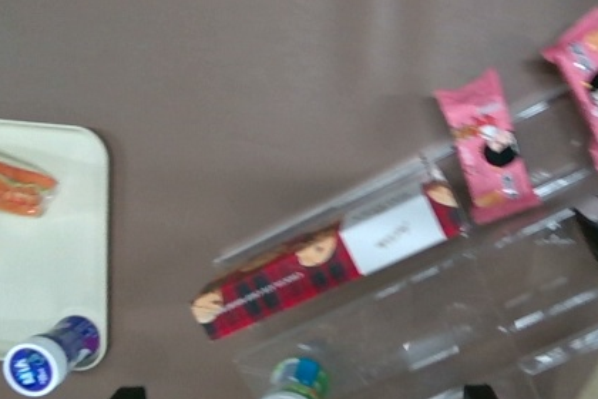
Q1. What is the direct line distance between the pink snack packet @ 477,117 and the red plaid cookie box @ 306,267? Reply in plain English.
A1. Straight-line distance, the pink snack packet @ 477,117 to the red plaid cookie box @ 306,267: 19.0cm.

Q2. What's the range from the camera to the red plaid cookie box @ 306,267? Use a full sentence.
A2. Along the camera's viewing axis, the red plaid cookie box @ 306,267 is 44.9cm out.

